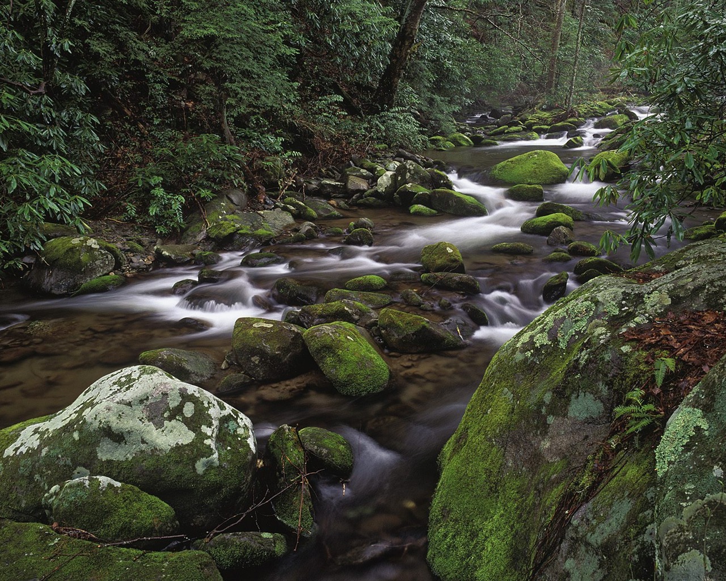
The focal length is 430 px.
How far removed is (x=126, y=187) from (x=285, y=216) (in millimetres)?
3363

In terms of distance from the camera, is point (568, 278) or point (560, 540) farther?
point (568, 278)

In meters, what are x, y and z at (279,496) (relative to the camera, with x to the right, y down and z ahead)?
(-0.60, 1.48, 3.11)

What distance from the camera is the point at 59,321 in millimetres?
6238

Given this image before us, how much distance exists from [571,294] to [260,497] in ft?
8.57

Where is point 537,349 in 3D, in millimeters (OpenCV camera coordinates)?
(1057, 358, 2611)

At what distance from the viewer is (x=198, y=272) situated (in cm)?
812

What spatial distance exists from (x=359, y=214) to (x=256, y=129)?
3.75 m

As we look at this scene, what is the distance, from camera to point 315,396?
15.0 feet

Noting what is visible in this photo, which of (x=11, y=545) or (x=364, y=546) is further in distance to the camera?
(x=364, y=546)

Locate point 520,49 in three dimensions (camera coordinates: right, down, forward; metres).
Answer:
(7.46, -11.37, 20.42)

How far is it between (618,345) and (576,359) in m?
0.22

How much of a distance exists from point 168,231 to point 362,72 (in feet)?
35.0

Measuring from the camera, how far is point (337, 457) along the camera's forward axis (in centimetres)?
351

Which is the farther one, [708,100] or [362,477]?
[362,477]

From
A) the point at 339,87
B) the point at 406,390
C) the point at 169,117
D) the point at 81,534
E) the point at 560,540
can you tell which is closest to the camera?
the point at 560,540

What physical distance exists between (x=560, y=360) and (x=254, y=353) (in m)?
3.32

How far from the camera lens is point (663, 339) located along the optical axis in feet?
6.65

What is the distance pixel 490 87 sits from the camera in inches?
959

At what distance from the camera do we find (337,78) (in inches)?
612

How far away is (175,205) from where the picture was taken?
8.81 metres

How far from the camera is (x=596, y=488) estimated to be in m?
1.80

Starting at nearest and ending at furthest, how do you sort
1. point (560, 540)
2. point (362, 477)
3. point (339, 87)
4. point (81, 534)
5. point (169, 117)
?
point (560, 540), point (81, 534), point (362, 477), point (169, 117), point (339, 87)
